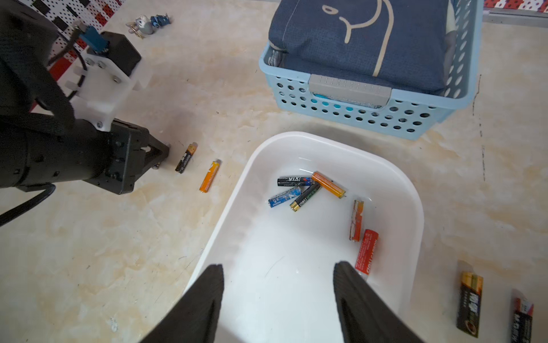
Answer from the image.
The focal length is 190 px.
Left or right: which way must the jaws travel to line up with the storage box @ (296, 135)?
To reach the storage box @ (296, 135), the hand has to go right.
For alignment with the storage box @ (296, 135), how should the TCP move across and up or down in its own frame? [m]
To line the gripper up with the storage box @ (296, 135) in its own frame, it should move 0.021 meters to the right and 0.025 meters up.
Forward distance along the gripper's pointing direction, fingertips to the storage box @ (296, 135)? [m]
The storage box @ (296, 135) lies ahead of the gripper tips, along the gripper axis, by 0.138 meters.
